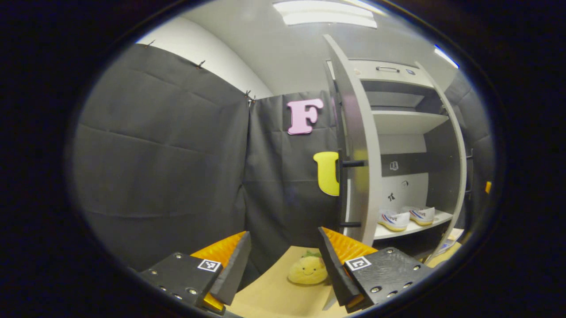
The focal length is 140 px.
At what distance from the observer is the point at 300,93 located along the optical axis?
1207 millimetres

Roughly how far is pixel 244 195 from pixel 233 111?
2.609 feet

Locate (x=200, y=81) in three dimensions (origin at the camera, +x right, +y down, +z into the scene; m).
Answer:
(-0.570, -0.626, 0.714)

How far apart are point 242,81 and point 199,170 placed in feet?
5.955

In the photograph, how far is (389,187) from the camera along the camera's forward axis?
547 millimetres

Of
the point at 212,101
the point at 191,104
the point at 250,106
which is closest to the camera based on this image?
the point at 191,104

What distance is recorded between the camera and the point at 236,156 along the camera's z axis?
106.0cm

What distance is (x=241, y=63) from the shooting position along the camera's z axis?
175.6 centimetres

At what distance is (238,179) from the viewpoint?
1.050 metres

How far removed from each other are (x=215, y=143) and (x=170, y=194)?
477mm

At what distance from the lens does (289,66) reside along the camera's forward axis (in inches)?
81.72

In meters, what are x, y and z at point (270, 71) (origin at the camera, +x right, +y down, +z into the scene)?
(-0.220, -1.960, 2.254)

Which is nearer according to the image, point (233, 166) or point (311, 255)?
point (311, 255)

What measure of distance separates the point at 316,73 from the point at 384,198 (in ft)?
8.877

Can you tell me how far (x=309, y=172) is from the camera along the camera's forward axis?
1.031 metres

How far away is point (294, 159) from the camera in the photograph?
42.62 inches

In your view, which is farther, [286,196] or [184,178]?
[286,196]

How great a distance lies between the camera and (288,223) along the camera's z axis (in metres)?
1.008

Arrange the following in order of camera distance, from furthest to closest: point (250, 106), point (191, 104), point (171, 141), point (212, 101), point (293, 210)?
1. point (250, 106)
2. point (293, 210)
3. point (212, 101)
4. point (191, 104)
5. point (171, 141)

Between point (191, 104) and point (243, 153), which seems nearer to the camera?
point (191, 104)

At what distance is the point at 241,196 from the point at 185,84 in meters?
1.029

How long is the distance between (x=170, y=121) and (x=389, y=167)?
1154mm

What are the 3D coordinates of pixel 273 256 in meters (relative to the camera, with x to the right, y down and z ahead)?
(-0.072, 0.954, 0.964)
